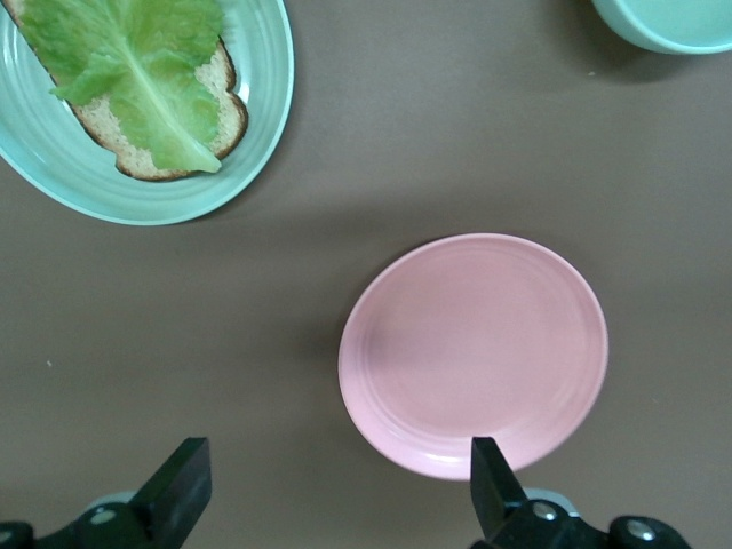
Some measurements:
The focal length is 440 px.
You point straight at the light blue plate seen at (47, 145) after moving 0.198 metres left and 0.138 metres up.
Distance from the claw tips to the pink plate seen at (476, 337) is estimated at 0.202 metres.
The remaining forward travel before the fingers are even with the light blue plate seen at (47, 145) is 0.132 metres.
